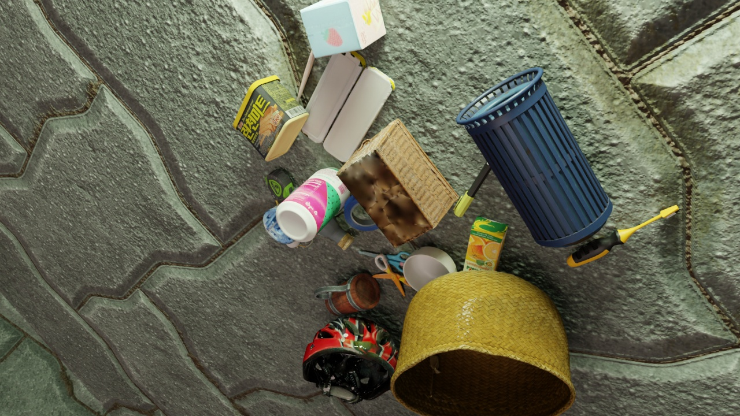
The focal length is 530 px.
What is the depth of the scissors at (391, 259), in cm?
113.1
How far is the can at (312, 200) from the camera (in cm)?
103.0
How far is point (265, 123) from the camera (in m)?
0.98
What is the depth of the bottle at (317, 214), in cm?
112.3
